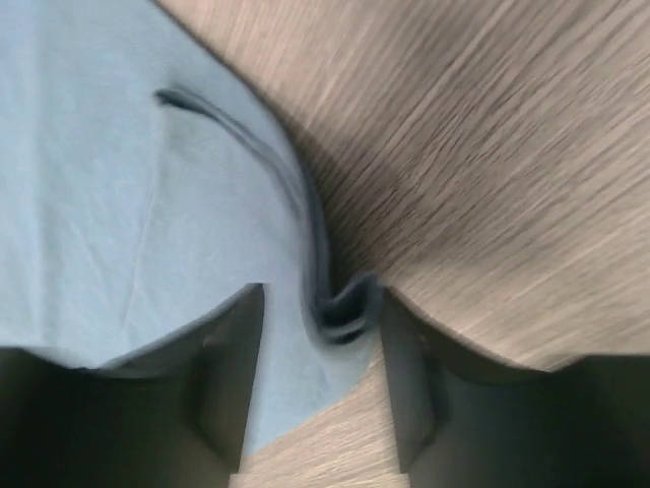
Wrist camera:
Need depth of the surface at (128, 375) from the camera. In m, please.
About 0.049 m.
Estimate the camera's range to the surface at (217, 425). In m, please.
About 0.088 m.
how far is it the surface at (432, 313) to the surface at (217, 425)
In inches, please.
About 4.0 in.
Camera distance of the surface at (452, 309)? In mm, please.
About 156 mm.
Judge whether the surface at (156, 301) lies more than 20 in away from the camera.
Nope.
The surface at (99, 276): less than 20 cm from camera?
Nope.
